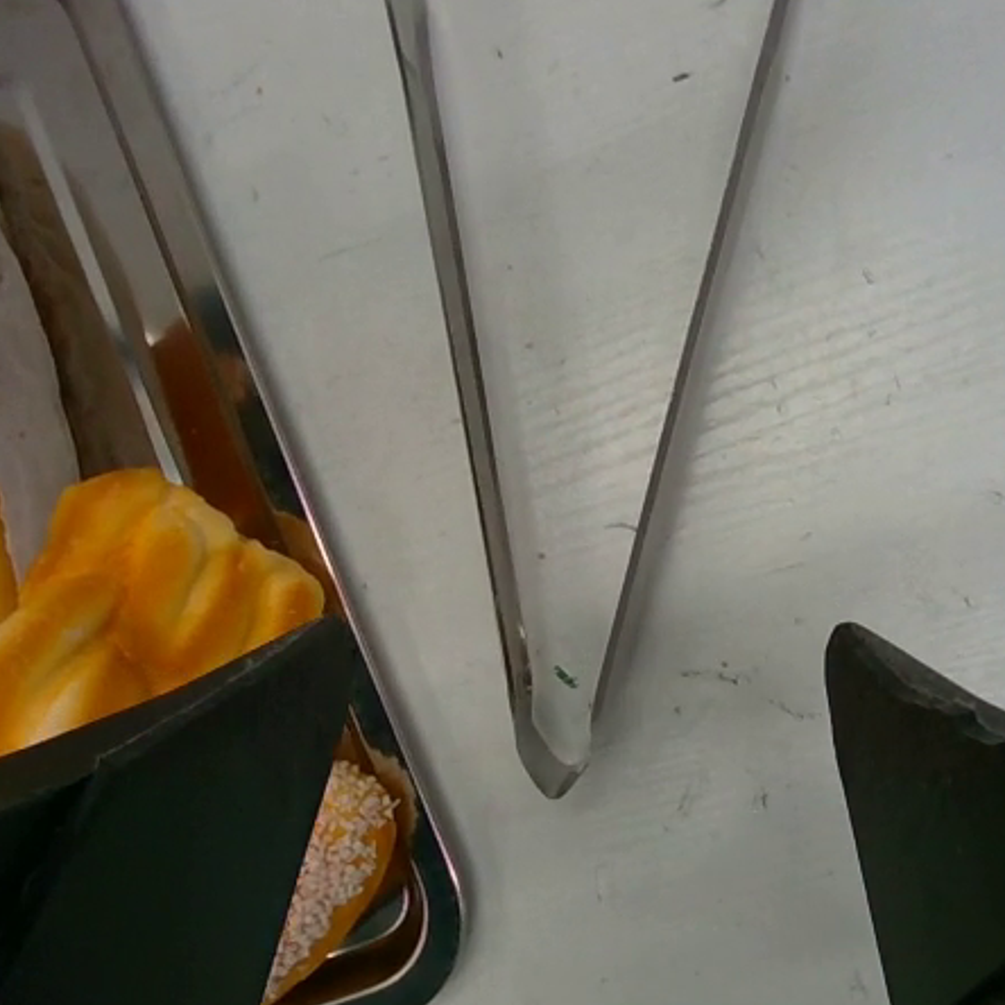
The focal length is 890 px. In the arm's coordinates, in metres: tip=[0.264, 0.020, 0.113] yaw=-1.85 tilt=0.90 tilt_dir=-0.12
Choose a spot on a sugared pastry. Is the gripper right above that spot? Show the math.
Sugared pastry: at (331, 859)
Spot straight below the gripper: (666, 605)
Error right in the image ≈ -0.081 m
Error up in the image ≈ -0.064 m
Image right, in the arm's axes = (cos(yaw), sin(yaw)) = (cos(-1.85), sin(-1.85)) = (-0.276, -0.961)
Image up, in the arm's axes = (-sin(yaw), cos(yaw)) = (0.961, -0.276)
Move = error right * image right + error up * image up = -0.081 * (-0.276, -0.961) + (-0.064) * (0.961, -0.276) = (-0.039, 0.096) m
Goal = tip + move = (0.264, 0.020) + (-0.039, 0.096) = (0.225, 0.116) m
Length of the move = sqrt((-0.039)^2 + 0.096^2) = 0.104 m
Lined up (within 0.02 m)? 0.104 >= 0.02, so no
